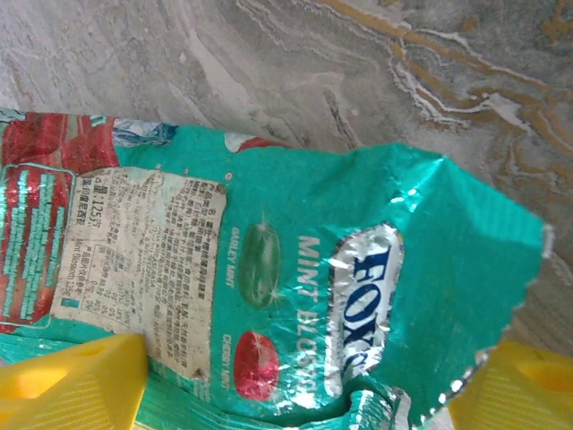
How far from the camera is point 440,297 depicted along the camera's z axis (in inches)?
2.33

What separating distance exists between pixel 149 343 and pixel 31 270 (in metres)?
0.042

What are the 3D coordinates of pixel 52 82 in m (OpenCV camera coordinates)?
(-0.086, -0.049, 0.127)

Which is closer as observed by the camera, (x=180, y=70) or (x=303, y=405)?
(x=303, y=405)

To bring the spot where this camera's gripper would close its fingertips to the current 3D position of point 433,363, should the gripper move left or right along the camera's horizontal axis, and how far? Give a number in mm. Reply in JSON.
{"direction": "right", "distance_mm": 25}

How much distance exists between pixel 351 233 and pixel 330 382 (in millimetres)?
35

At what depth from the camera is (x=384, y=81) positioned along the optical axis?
80mm

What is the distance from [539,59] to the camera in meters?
0.067

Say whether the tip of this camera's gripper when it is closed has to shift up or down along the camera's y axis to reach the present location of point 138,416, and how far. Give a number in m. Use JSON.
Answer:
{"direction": "down", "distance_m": 0.020}

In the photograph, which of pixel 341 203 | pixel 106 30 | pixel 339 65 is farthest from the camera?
pixel 106 30

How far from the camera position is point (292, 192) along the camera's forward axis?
68 millimetres

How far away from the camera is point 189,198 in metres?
0.081

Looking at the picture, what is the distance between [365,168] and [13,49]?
0.145 m

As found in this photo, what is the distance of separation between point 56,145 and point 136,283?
0.147 ft

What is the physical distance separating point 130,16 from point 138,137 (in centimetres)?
3.9

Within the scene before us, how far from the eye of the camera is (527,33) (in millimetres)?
66

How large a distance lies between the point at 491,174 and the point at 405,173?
0.033 m

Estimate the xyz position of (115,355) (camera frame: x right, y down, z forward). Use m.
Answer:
(-0.039, 0.032, 0.078)

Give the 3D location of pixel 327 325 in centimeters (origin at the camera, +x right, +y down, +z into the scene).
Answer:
(0.8, 2.2, 6.8)

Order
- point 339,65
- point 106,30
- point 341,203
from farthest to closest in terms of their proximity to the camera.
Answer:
point 106,30 → point 339,65 → point 341,203

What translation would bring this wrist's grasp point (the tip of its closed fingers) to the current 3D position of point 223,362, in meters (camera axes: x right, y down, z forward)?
(-0.016, -0.002, -0.015)

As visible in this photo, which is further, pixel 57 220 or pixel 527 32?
pixel 57 220

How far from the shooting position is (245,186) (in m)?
0.074

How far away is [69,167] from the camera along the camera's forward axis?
0.095m

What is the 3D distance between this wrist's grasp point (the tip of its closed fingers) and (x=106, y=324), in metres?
0.052

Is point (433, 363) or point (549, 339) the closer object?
point (433, 363)

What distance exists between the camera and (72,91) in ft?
0.407
